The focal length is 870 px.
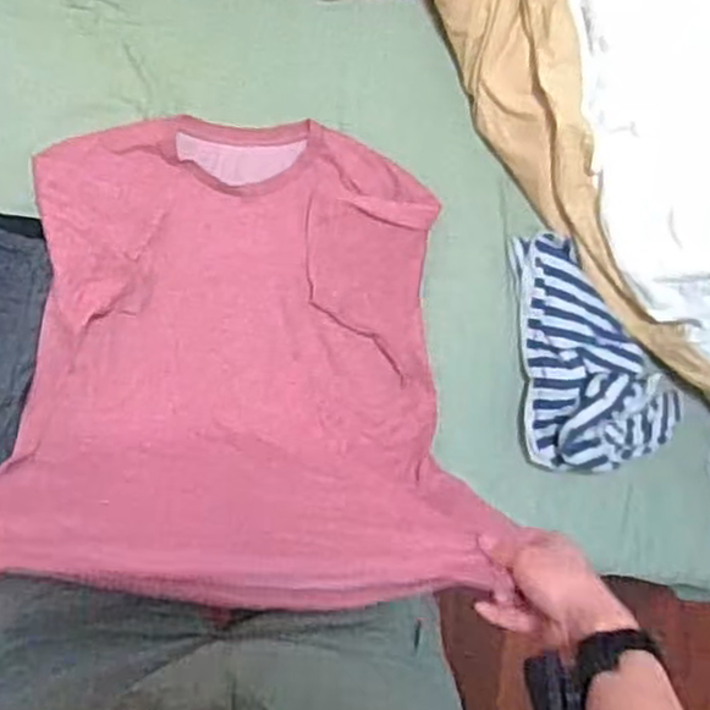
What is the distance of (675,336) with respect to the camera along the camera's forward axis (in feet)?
3.59

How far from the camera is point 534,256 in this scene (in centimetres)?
110.8

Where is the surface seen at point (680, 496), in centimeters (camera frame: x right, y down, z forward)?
(41.5, 17.7, 117.5)

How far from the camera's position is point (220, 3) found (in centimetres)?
102.2

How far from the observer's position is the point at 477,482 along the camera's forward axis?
3.768 feet

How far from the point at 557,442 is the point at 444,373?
169 millimetres

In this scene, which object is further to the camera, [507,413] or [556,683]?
[507,413]

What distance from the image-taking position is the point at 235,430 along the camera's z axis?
1.03 meters

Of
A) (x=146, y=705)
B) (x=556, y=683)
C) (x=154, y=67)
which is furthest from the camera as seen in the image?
(x=154, y=67)

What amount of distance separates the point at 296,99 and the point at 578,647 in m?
0.71

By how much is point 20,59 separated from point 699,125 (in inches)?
31.71

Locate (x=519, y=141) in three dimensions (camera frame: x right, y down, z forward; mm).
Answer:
(203, -268, 1069)

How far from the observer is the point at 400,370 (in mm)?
1061

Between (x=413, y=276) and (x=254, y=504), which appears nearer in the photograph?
(x=254, y=504)

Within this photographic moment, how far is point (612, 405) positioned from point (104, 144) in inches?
27.05

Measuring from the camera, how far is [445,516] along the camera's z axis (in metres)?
0.87

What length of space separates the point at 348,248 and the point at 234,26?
31.1cm

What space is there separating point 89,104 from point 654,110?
670 millimetres

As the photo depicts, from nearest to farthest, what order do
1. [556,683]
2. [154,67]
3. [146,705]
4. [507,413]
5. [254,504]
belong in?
1. [146,705]
2. [556,683]
3. [254,504]
4. [154,67]
5. [507,413]

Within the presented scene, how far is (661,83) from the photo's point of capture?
1.02 metres

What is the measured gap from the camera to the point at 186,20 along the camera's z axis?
1.01m

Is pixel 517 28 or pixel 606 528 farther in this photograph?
pixel 606 528

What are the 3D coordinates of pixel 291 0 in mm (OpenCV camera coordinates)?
(-80, -448, 1050)
